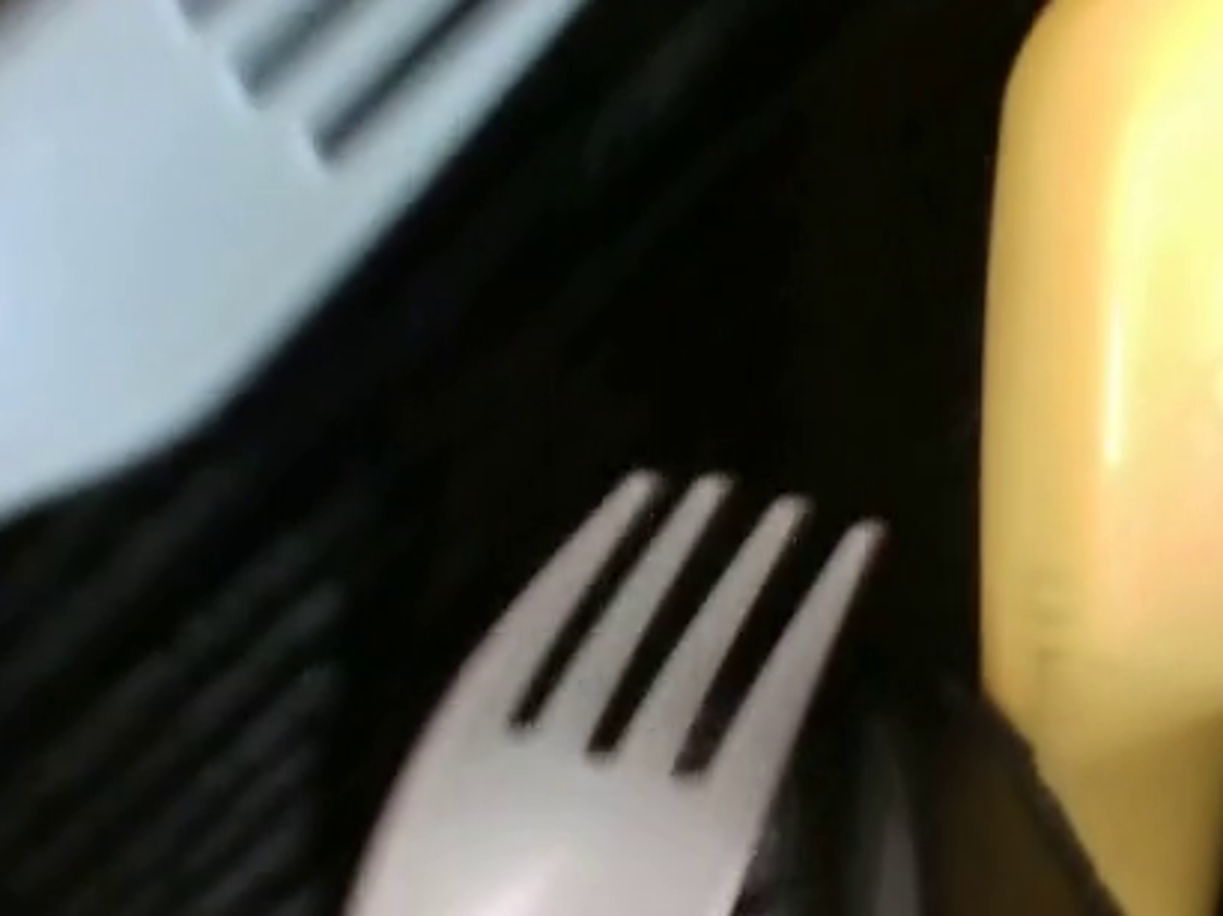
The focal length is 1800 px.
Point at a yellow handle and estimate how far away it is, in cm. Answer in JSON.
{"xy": [1152, 347], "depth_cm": 10.4}
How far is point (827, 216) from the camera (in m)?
0.13
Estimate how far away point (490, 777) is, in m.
0.13
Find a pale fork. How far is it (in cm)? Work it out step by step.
Position in the image: (577, 854)
Endpoints: (433, 721), (755, 849)
Size in the image = sqrt((755 - 433)**2 + (849 - 721)**2) = 347 px
Physical size ~ 2.5 cm
Distance = focal length * physical size / size in the image = 1800 * 2.5 / 347 = 13.0 cm
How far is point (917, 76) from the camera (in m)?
0.13
